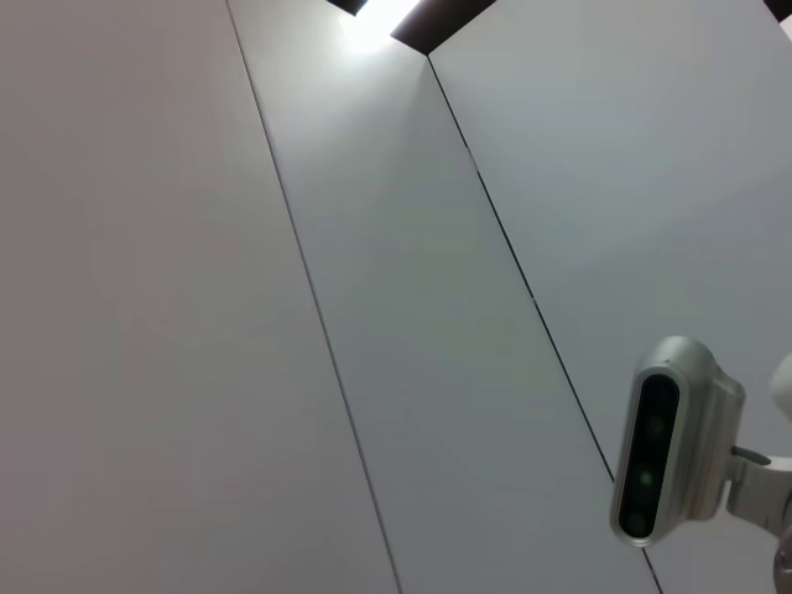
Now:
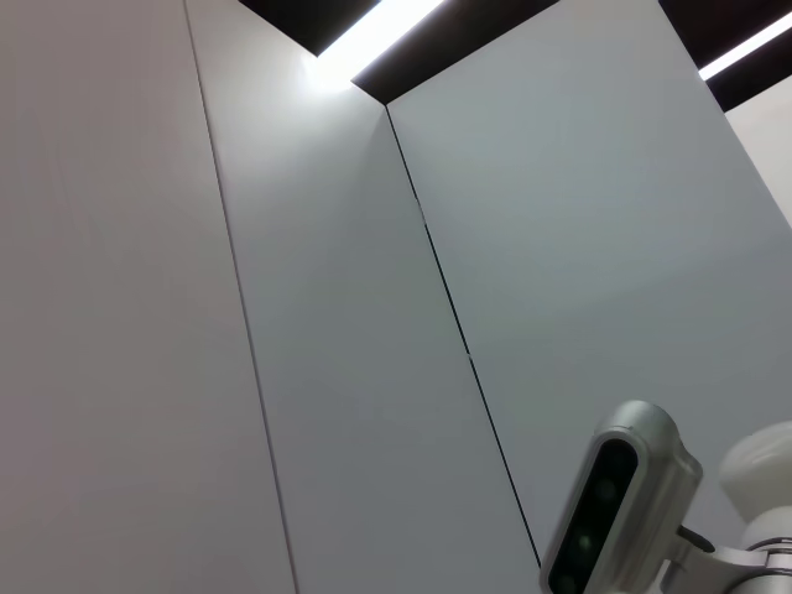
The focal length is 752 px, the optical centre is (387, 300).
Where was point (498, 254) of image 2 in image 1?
[554, 193]
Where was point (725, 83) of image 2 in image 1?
out of view
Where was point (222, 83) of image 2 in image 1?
[264, 57]
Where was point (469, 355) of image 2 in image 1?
[534, 297]
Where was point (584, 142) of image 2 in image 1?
[633, 68]
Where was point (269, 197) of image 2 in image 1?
[322, 163]
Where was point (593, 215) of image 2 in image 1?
[648, 142]
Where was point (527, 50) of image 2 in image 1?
out of view
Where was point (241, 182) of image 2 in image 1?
[294, 152]
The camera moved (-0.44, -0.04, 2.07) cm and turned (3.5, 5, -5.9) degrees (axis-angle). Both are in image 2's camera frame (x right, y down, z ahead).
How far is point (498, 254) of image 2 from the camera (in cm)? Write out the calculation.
In image 1: (554, 193)
Lens distortion: small
Corrected for the turn = (554, 193) rotated by (-3.5, -5, 5.9) degrees = (493, 255)
Parallax in x = 493 - 498 = -5 px, too small to triangulate
Depth by eye ≈ 98.3 cm
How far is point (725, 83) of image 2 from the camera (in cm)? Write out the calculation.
In image 1: out of view, so can't triangulate
Depth by eye ≈ 237.5 cm
